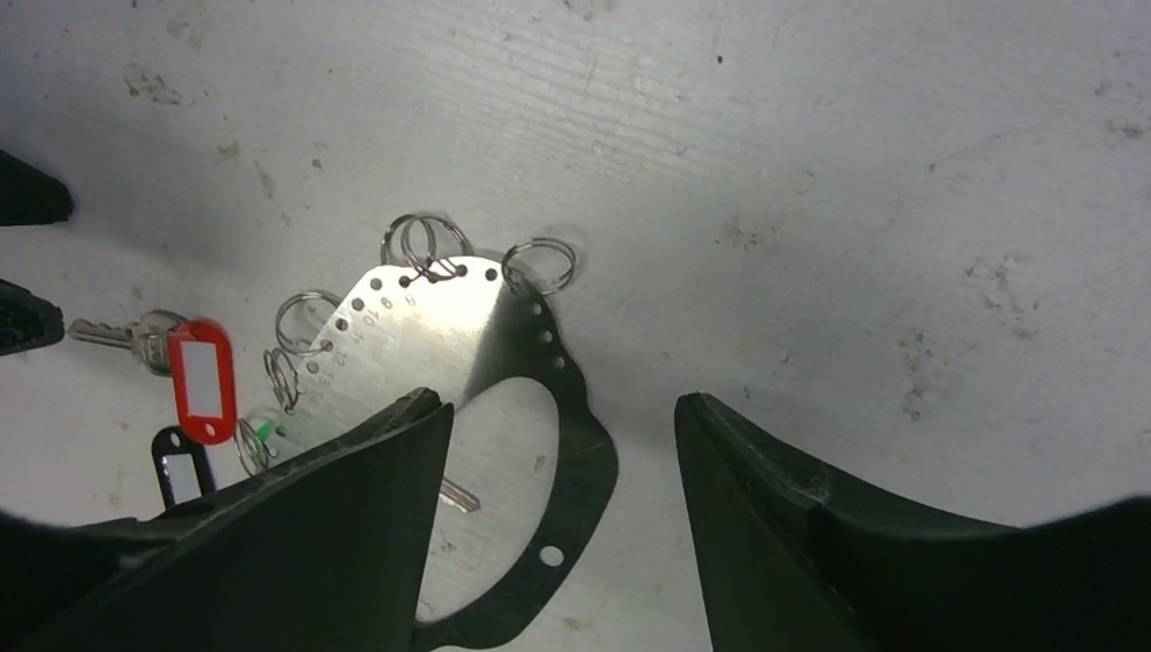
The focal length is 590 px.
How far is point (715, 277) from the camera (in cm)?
18.5
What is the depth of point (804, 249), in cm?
17.8
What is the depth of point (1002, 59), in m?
0.159
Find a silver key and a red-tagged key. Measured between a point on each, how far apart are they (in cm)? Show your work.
Silver key: at (141, 336), depth ≈ 22.2 cm
Red-tagged key: at (197, 342), depth ≈ 21.7 cm
Gap across the image ≈ 2.5 cm
Depth gap = 22.2 − 21.7 = 0.5 cm
Total distance = √(gap across the image² + depth gap²) = √(2.5² + 0.5²) = 2.5 cm
